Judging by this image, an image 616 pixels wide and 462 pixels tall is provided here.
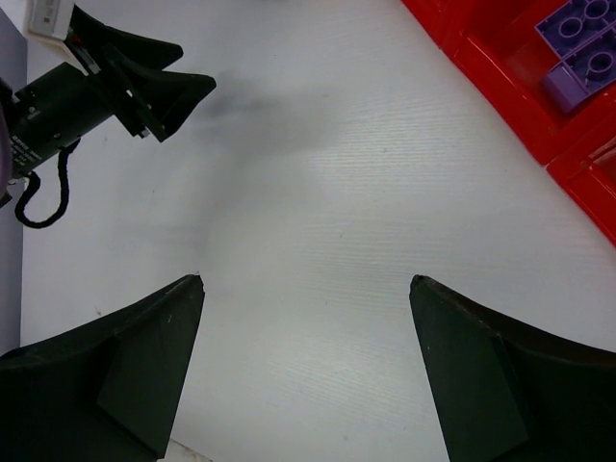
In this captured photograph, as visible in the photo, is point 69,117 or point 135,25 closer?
point 69,117

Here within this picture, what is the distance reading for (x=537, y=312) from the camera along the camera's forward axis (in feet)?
0.914

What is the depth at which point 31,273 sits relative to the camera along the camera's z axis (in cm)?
72.5

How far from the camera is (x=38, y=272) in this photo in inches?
27.86

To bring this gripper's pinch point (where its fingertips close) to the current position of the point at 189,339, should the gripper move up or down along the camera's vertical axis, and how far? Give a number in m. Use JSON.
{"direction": "down", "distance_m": 0.018}

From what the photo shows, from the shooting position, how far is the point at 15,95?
12.15 inches

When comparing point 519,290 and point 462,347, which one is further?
point 519,290

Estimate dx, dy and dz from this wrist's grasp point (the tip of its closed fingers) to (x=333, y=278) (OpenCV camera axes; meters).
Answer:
(0.028, 0.027, 0.222)

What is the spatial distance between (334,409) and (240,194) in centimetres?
24.9

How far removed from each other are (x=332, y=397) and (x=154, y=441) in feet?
0.966

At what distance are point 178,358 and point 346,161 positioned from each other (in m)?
0.277

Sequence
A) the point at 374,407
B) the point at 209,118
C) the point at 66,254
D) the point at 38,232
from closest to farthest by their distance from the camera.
the point at 374,407, the point at 209,118, the point at 66,254, the point at 38,232

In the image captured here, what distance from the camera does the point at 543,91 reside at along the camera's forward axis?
271mm

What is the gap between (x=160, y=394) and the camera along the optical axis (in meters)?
0.109

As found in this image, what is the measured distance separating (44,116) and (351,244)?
0.286 m

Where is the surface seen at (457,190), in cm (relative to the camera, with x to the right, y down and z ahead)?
(12.6, -3.2, 31.0)

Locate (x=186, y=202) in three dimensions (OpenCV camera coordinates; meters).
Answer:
(-0.152, -0.035, 0.487)

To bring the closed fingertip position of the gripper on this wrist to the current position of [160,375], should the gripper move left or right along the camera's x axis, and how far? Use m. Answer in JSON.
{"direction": "left", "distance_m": 0.042}

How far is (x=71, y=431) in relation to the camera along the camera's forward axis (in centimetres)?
7.0

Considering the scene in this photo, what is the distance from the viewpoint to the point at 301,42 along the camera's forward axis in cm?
39.4

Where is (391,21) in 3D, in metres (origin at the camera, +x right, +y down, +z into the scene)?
(0.079, -0.189, 0.343)

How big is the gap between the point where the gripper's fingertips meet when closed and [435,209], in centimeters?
20.7

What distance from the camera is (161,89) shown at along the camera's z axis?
34.7 centimetres

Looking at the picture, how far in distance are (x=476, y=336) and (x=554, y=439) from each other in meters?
0.027

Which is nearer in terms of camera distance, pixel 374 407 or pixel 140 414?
pixel 140 414

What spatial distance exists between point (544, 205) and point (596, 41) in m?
0.110

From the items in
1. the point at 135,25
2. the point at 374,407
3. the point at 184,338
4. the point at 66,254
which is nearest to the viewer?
the point at 184,338
